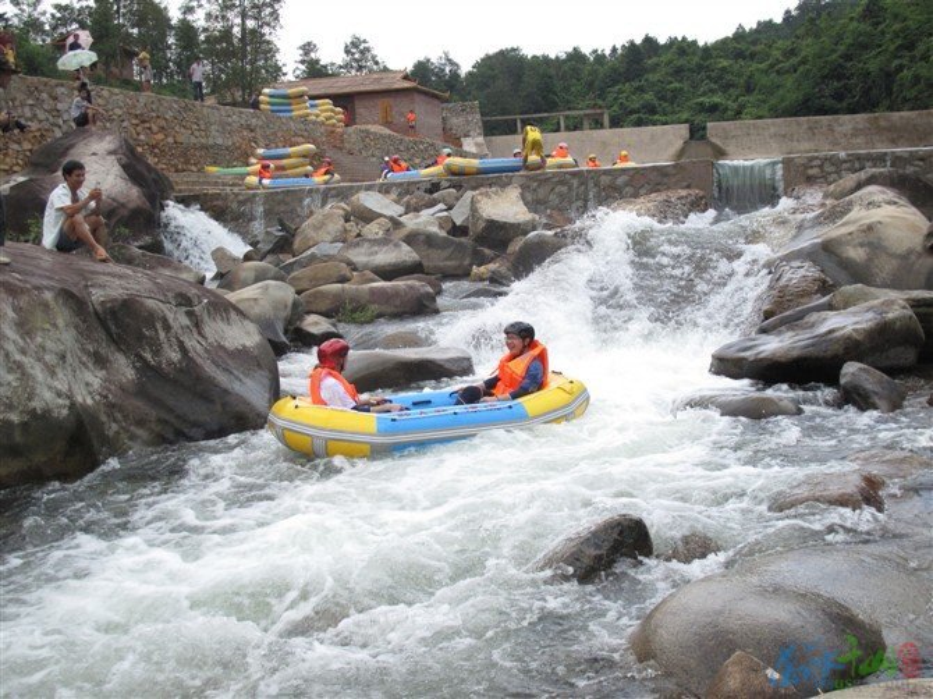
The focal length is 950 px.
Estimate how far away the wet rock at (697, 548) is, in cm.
475.4
